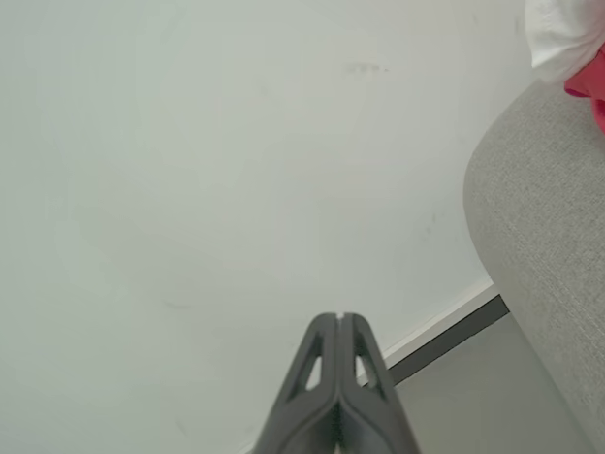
Need depth of pixel (x=328, y=165) from the camera.
63.1 cm

What distance is pixel (x=543, y=335) from the camera at?
29.9 cm

Guess how far pixel (x=24, y=426) is from the lens.
84.4 cm

What depth does the camera see pixel (x=248, y=64) at?
58.3 cm

Okay, pixel (x=450, y=353) versus pixel (x=58, y=31): which one's closer to the camera?
pixel (x=58, y=31)

